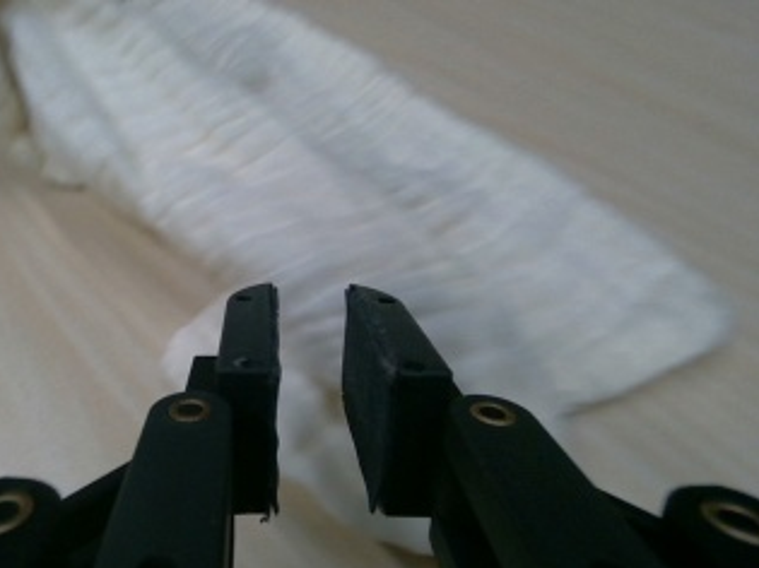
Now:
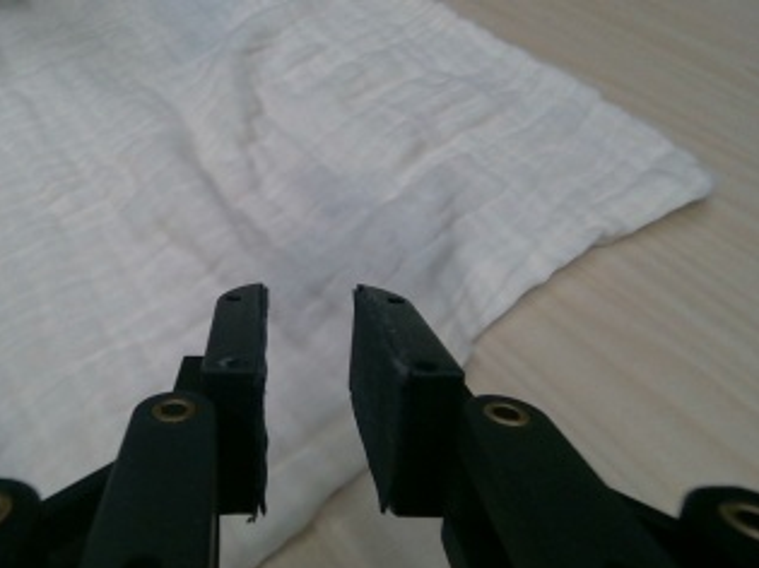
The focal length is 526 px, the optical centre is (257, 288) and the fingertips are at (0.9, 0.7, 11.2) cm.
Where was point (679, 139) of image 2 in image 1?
[686, 250]
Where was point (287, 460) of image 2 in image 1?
out of view
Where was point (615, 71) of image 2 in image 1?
[603, 152]
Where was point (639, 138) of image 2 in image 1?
[635, 252]
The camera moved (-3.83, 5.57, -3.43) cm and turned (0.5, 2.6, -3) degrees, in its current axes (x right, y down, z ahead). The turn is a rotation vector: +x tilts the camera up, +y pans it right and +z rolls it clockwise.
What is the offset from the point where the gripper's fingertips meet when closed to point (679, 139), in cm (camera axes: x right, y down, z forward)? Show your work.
In image 1: (686, 250)
Lens distortion: small
Without the rotation = (686, 250) rotated by (-0.5, -2.6, 3) degrees = (649, 277)
Shift in y = 277 - 139 = 138 px
Pixels from centre = 277 - 288 = -11 px
Depth = (focal length · move down - pixels from centre · move ahead) / shift = (526 · 5.57 - (-11) · (-3.43)) / 138 = (2929.82 - 37.73) / 138 = 2892.09 / 138 = 21.0 cm
Right of the camera ≈ 17.1 cm
Down from the camera ≈ -6.0 cm
Offset = (right, down, depth) - fingertips = (17.1, -6.0, 21.0) - (0.9, 0.7, 11.2) = (16.2, -6.7, 9.8) cm
Between the fingers? no
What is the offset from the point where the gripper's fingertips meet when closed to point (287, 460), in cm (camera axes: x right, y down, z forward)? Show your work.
In image 1: out of view, so can't triangulate
Depth ≈ 13.9 cm
Right of the camera = (x - centre x) · depth / focal length = (287 - 257) · 13.9 / 526 = 0.8 cm
Down from the camera = (y - centre y) · depth / focal length = (460 - 288) · 13.9 / 526 = 4.5 cm
Offset = (right, down, depth) - fingertips = (0.8, 4.5, 13.9) - (0.9, 0.7, 11.2) = (-0.1, 3.8, 2.7) cm
Between the fingers? no
